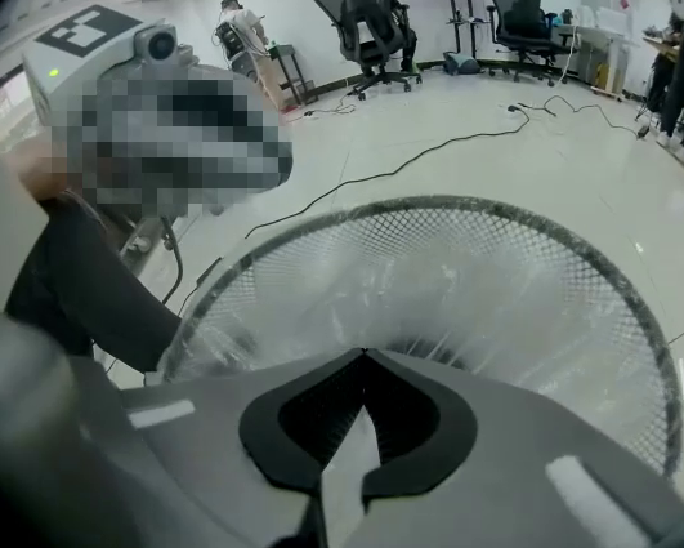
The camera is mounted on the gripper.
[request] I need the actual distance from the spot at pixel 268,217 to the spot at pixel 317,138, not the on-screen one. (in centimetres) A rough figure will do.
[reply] That's roughly 67 centimetres.
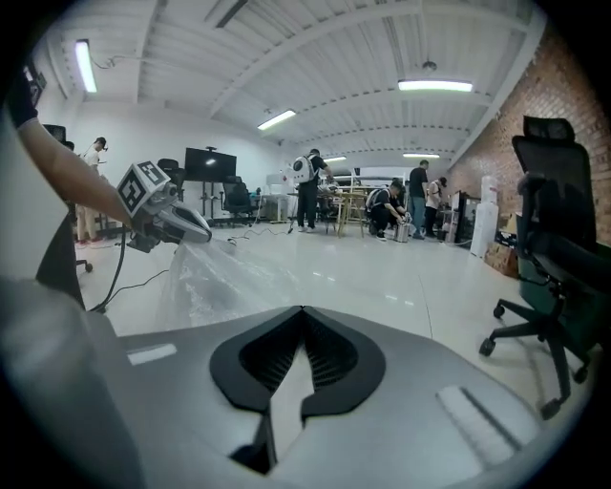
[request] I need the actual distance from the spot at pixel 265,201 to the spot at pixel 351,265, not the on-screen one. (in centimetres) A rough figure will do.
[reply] That's roughly 389 centimetres.
